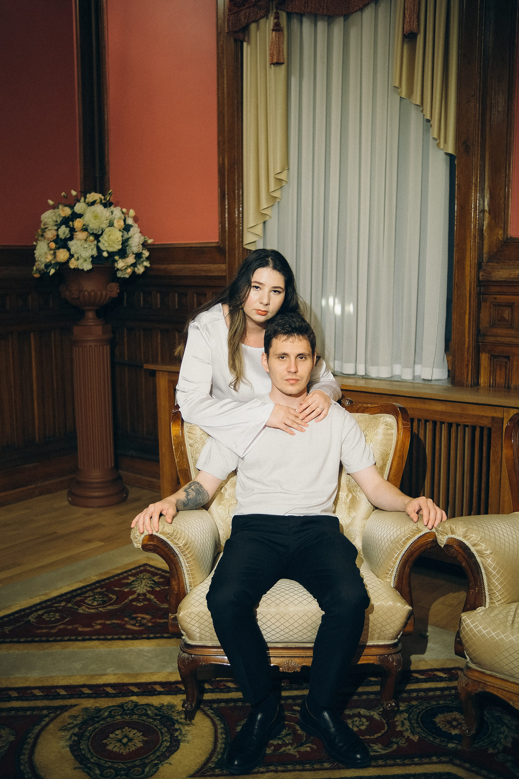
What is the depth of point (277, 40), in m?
4.004
